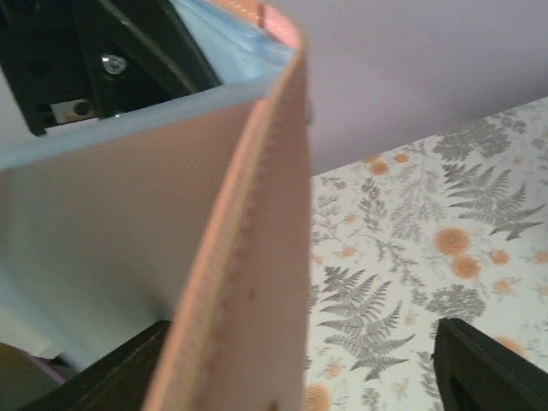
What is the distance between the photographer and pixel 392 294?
16.67 inches

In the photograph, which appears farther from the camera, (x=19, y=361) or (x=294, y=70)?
(x=19, y=361)

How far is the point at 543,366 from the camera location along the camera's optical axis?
0.316 metres

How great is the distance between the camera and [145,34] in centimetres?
10.3

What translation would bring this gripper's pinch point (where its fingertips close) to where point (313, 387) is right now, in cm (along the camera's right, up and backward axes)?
(3.3, -16.1, -29.6)

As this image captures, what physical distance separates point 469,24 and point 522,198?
0.840 feet

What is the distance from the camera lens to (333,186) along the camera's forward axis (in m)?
0.584

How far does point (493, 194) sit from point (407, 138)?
20.0cm

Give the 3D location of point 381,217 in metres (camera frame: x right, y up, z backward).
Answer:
(0.151, -0.017, -0.505)

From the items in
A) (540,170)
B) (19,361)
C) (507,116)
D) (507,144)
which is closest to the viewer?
(540,170)

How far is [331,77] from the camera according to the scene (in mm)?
538

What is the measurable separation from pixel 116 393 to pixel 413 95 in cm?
59.2

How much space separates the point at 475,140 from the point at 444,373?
52.8 cm

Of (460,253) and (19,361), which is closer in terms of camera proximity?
(460,253)

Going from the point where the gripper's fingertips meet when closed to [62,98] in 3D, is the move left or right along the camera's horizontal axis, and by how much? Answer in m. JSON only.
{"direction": "left", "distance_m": 0.087}

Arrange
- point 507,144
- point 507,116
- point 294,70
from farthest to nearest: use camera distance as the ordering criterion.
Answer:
point 507,116 > point 507,144 > point 294,70

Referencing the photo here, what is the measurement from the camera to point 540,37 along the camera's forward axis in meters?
0.509

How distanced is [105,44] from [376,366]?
1.236ft

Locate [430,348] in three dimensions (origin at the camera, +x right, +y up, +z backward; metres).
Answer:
(0.163, -0.149, -0.367)

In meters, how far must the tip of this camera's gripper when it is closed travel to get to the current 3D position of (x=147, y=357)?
0.040

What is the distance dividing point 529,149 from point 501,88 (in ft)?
0.455

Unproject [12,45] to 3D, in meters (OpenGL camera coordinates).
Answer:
(-0.083, 0.051, -0.124)

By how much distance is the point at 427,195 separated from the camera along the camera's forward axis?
49.8 centimetres

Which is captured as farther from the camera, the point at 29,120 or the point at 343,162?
the point at 343,162

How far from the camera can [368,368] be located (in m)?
0.379

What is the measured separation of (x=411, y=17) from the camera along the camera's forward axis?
48.6cm

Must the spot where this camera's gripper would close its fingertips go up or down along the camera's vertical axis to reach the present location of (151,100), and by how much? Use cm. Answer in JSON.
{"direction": "up", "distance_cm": 7.1}
